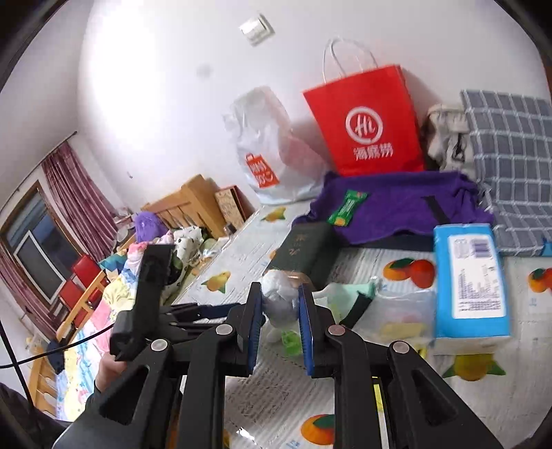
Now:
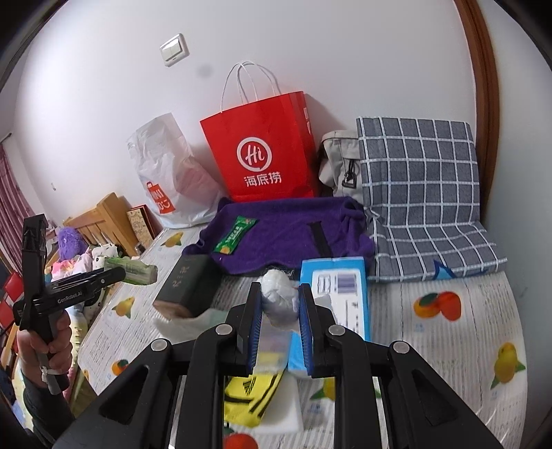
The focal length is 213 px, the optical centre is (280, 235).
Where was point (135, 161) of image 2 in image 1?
[232, 134]
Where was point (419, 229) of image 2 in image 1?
[523, 206]
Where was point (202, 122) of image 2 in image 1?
[305, 93]
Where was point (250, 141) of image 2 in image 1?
[360, 111]
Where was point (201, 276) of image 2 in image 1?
[323, 243]
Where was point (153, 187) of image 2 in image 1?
[254, 159]
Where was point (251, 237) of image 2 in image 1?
[365, 210]
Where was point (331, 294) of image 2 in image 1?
[469, 258]
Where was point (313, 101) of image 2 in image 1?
[410, 75]
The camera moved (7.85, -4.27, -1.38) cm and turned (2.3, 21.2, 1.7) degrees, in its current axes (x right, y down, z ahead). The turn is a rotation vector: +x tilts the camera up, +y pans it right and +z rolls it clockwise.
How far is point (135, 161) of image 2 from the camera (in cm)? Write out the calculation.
In image 1: (232, 134)
Lens distortion: too large to triangulate
Depth by eye: about 44.3 cm
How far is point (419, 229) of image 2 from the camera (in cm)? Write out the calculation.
In image 1: (523, 206)
Lens distortion: too large to triangulate
Depth by eye: about 34.6 cm
